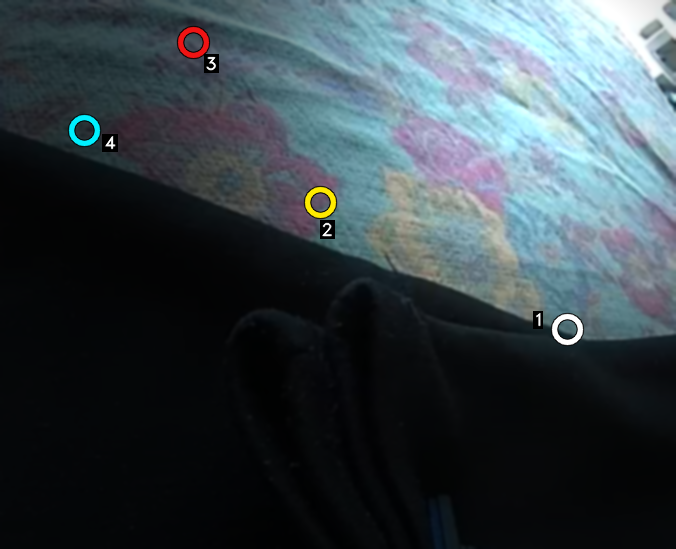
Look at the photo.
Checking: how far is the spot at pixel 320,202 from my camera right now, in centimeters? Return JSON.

{"value_cm": 17}

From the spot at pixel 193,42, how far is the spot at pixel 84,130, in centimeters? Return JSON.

{"value_cm": 6}

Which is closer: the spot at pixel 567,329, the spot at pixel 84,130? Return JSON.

{"value": "spot at pixel 84,130"}

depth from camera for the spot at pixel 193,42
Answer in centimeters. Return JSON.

{"value_cm": 18}

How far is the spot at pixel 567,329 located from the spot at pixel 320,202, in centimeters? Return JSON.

{"value_cm": 12}

